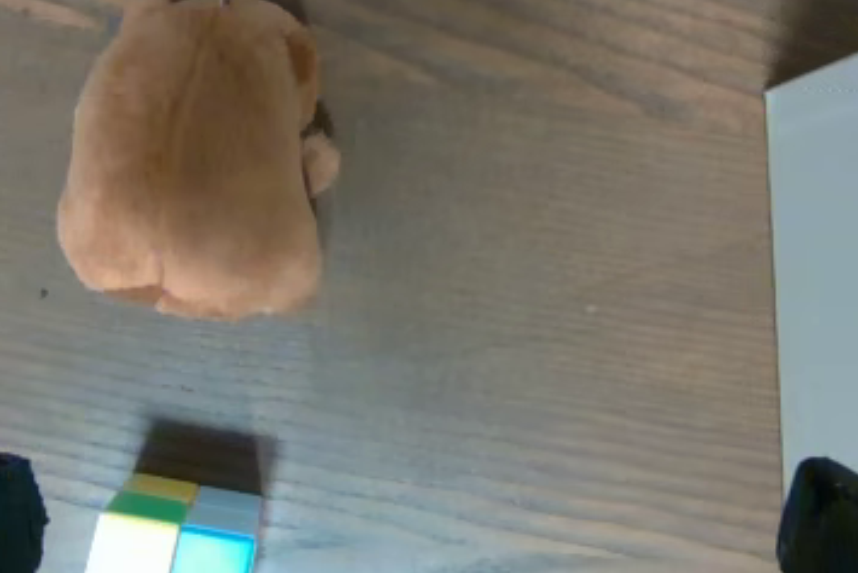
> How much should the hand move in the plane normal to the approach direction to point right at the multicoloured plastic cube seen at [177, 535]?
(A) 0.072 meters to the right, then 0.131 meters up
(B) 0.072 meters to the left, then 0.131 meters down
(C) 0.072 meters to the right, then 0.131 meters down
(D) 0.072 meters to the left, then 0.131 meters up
B
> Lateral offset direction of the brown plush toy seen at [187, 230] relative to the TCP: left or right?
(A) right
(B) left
B
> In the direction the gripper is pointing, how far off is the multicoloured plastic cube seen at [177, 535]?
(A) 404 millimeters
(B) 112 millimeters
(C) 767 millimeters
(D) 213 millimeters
B
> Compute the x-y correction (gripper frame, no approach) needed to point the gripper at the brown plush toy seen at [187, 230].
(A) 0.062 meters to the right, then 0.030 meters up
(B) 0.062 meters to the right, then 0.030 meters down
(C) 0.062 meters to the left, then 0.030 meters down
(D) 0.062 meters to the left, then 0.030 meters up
C
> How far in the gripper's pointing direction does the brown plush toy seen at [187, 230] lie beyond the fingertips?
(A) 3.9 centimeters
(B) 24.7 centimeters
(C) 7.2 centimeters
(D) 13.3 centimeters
D
